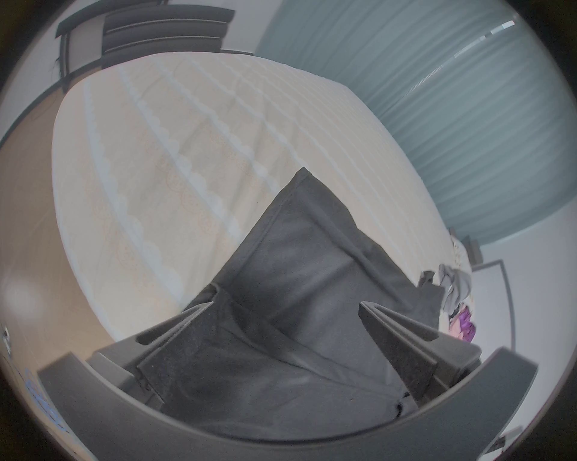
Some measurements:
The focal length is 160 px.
**Question:** Between the spot at column 226, row 278 and the spot at column 295, row 120, which is further from where the shot was taken?
**Answer:** the spot at column 295, row 120

**Question:** How big is the depth gap between the spot at column 369, row 283 and the spot at column 251, row 308?
**Answer:** ~87 millimetres

**Question:** Tell me the distance between the spot at column 339, row 271 and the spot at column 251, row 308.
**Answer:** ~119 millimetres

**Question:** Is the spot at column 339, row 271 nearer the camera than the spot at column 367, row 199, or is it the reverse?
**Answer:** the spot at column 339, row 271

**Question:** what depth is the spot at column 317, row 317 at
**Answer:** ~159 millimetres

**Question:** How much distance lies between the spot at column 369, row 283 and the spot at column 367, row 199, point to point?
**Answer:** ~174 millimetres

